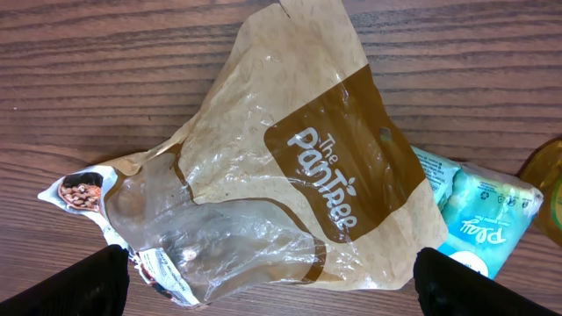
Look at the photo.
The sideways and vertical offset from the gripper's axis to the small white label at column 159, row 266 is 79 mm to the left and 72 mm down.
The gap from the gripper tips to the brown packet at column 279, row 196 is around 47 mm.
The distance from the fingertips to the green packet at column 488, row 203 is 136 mm.
The approach-axis offset between the TCP and the small white label at column 159, row 266 is 68 mm.
